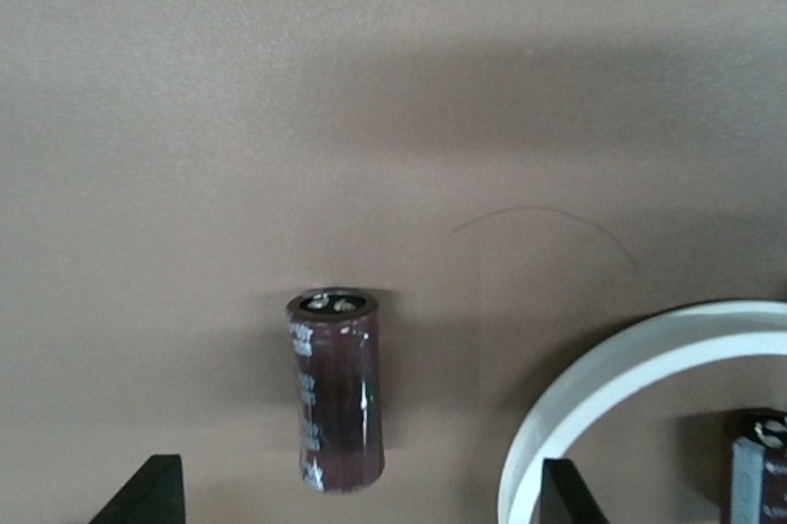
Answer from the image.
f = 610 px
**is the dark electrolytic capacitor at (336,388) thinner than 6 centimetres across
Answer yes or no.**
yes

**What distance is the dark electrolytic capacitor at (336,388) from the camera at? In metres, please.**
Maybe 0.186 metres.

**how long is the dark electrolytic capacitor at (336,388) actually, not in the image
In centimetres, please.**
Maybe 6.7 centimetres.

